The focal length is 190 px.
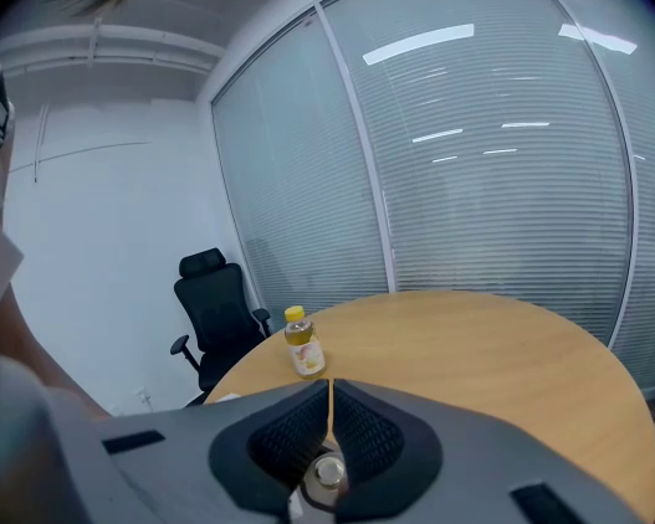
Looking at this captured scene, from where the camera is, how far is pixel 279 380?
40.1 cm

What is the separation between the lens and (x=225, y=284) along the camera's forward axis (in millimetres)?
1297

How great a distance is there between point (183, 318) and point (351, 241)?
1.31 metres

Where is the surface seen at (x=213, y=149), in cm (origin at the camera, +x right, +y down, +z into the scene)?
(-90.4, -92.2, 128.7)

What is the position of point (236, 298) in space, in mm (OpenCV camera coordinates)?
(-687, 266, 1320)

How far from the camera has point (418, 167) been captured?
0.66 metres

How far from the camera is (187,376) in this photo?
3.533 ft

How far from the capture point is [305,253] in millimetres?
1076

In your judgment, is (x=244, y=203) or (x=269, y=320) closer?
(x=244, y=203)

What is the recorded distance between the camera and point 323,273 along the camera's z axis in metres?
1.04

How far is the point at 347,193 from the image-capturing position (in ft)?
2.78

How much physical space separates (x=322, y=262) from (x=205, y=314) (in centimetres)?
92.4

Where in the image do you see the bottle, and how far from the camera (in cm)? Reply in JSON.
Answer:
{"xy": [303, 344], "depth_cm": 37.8}

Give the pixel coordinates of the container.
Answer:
(331,471)

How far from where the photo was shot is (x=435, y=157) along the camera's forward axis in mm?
615

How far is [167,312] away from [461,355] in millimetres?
1648

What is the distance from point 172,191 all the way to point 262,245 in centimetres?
86.8

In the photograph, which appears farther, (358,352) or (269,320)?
(269,320)

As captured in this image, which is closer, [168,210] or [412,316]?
[412,316]
